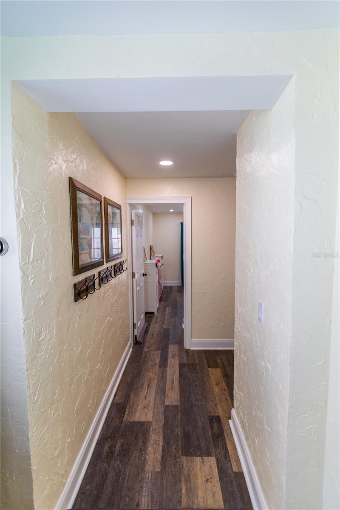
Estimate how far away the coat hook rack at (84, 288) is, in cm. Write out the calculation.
Endpoints: (94, 274), (74, 302)
Actual span ~ 22.2 cm
Apparent span = sqrt((94 - 74)**2 + (302 - 274)**2) = 34 px
Focal length ~ 220 px
Depth = focal length * actual span / apparent span = 220 * 22.2 / 34 = 143.6 cm
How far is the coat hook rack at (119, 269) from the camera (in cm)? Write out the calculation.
Endpoints: (125, 259), (114, 277)
Actual span ~ 22.5 cm
Apparent span = sqrt((125 - 114)**2 + (277 - 259)**2) = 21 px
Depth = focal length * actual span / apparent span = 220 * 22.5 / 21 = 235.7 cm
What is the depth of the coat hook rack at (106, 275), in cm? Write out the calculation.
Endpoints: (112, 265), (100, 287)
Actual span ~ 20.8 cm
Apparent span = sqrt((112 - 100)**2 + (287 - 265)**2) = 25 px
Depth = focal length * actual span / apparent span = 220 * 20.8 / 25 = 183.0 cm
